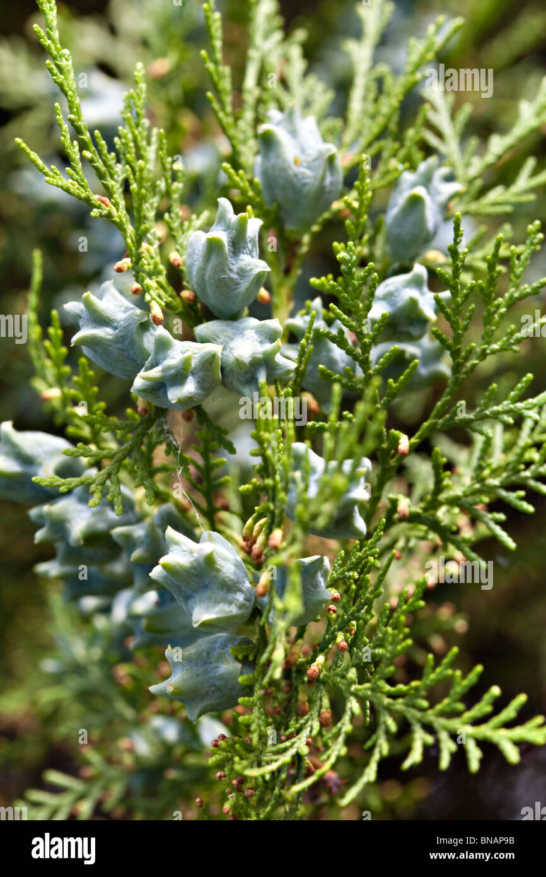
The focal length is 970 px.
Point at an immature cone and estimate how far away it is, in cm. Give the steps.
Location: (297, 168)
Endpoints: (284, 112), (310, 224)
Apparent span = √((310 - 284)² + (224 - 112)²) = 115 px
Physical span ≈ 1.9 cm
Depth = focal length × physical span / apparent span = 970 × 1.9 / 115 = 16.0 cm
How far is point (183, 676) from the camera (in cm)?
14.0
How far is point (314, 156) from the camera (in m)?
0.159
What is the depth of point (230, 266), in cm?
14.1
